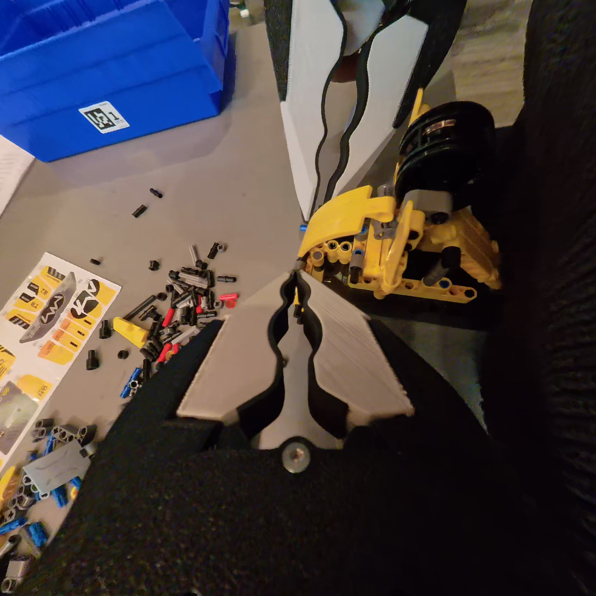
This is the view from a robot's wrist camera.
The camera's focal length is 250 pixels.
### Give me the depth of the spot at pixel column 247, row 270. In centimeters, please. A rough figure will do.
22cm

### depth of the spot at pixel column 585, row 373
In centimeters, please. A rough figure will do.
7cm

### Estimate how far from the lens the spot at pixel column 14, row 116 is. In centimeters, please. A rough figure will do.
28cm

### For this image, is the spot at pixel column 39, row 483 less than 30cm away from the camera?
Yes

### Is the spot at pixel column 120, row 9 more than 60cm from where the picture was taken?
No

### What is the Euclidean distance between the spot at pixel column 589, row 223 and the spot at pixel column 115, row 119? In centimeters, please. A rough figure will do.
42cm

